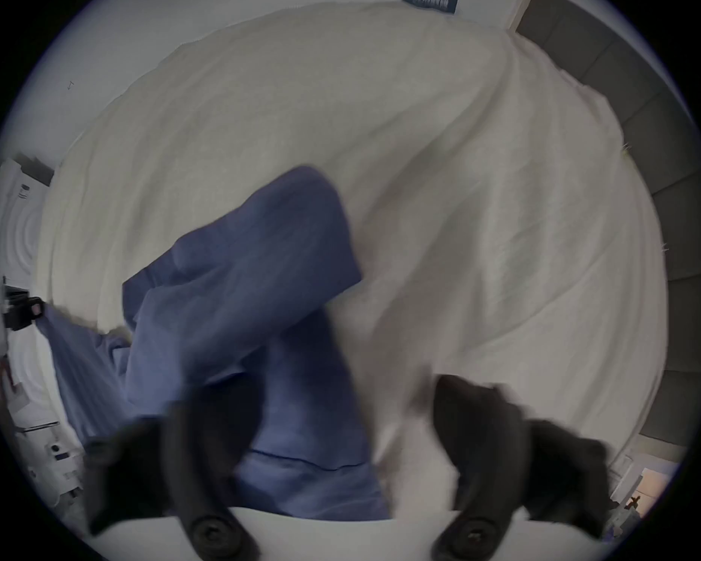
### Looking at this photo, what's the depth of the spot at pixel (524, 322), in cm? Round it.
I'd say 9 cm.

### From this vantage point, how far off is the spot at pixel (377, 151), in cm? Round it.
Looks like 11 cm.

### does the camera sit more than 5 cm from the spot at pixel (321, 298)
yes

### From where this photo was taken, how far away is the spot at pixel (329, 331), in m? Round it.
About 0.09 m.

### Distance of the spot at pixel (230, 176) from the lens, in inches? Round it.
Somewhere near 4 in.

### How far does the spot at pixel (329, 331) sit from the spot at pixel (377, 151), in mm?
approx 99 mm

